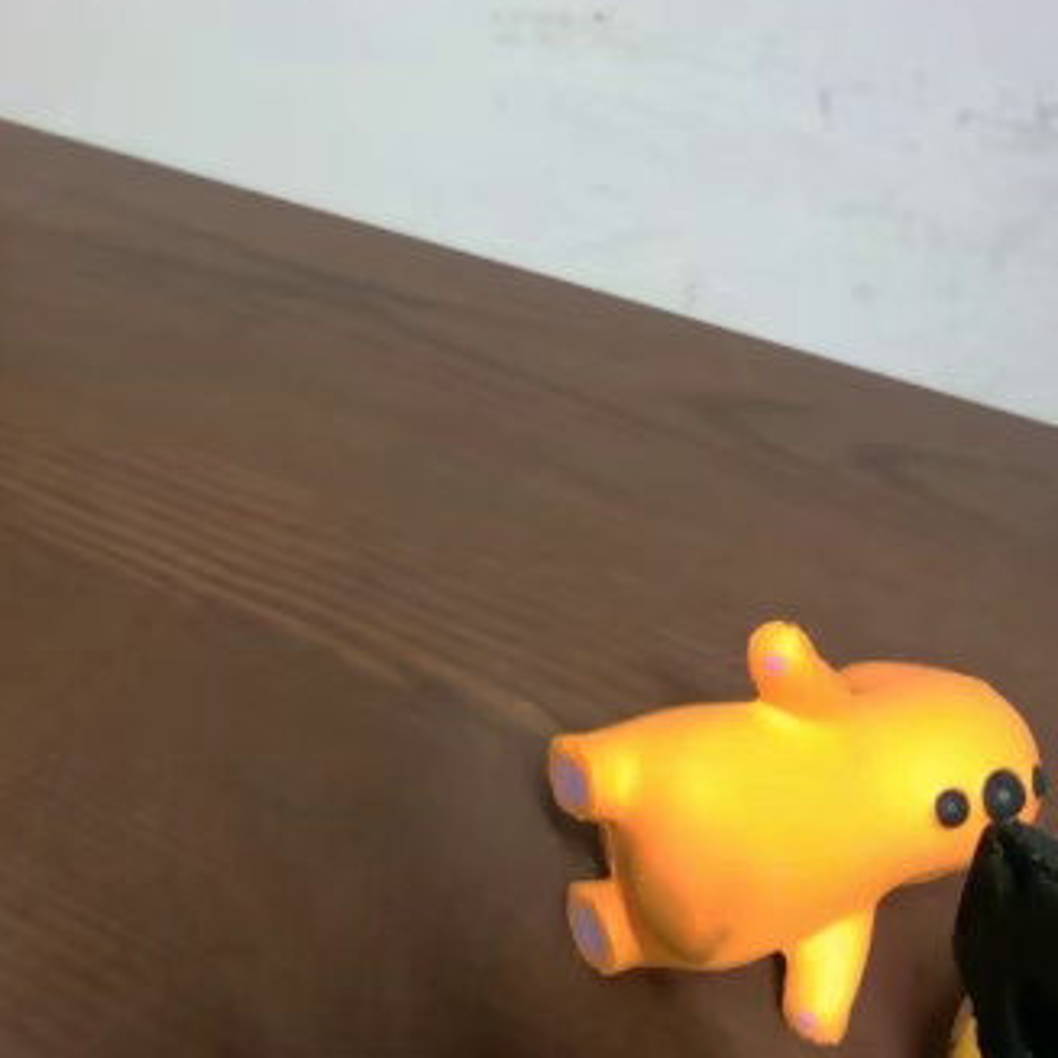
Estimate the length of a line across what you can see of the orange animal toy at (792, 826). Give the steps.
Physical size: about 10.8 cm
Edge pixels: (552, 746), (942, 876)
Size in pixels = sqrt((942 - 552)^2 + (876 - 746)^2) = 411 px
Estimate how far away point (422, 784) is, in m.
0.310
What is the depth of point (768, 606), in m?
0.407
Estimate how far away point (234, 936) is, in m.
0.262
